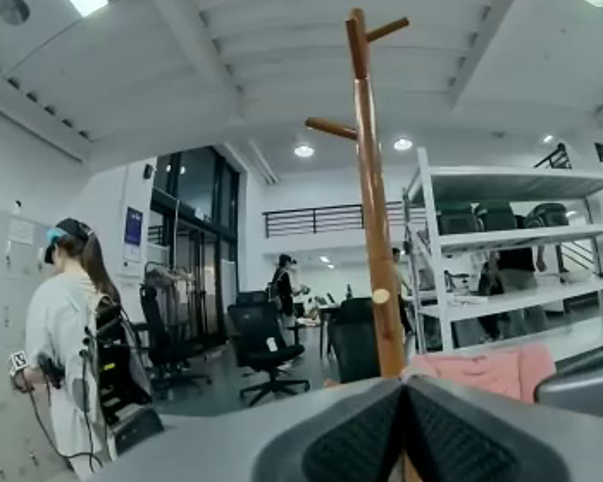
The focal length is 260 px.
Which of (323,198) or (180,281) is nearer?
(180,281)

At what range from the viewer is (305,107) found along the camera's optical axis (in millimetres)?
2050

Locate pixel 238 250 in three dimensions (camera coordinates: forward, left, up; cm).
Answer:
(563.0, 130.0, -18.9)

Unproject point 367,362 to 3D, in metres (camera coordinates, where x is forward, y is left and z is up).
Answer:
(1.594, -0.401, -0.815)

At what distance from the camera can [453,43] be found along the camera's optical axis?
4.494 ft

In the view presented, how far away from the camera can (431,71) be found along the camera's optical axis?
5.447 feet

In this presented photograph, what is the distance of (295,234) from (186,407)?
3.920 meters

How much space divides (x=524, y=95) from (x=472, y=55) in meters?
0.859

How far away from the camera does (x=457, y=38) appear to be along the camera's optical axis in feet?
4.341

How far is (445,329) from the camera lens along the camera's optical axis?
110.2 cm

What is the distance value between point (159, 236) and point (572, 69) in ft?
17.458

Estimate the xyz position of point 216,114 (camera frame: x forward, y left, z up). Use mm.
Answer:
(2202, 763, 1051)

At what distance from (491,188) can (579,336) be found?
1.274 metres

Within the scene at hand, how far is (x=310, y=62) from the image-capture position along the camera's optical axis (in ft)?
5.767

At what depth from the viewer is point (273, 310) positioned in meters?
2.629

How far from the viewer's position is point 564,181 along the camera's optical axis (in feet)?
3.831

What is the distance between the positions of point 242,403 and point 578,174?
3159 millimetres

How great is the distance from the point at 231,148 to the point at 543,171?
5124 mm

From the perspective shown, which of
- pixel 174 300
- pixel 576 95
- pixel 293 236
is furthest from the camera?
pixel 293 236

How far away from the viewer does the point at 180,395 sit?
2427 millimetres

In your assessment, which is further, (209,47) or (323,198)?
(323,198)

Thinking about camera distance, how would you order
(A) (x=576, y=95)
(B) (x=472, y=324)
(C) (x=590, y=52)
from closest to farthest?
(C) (x=590, y=52) < (A) (x=576, y=95) < (B) (x=472, y=324)
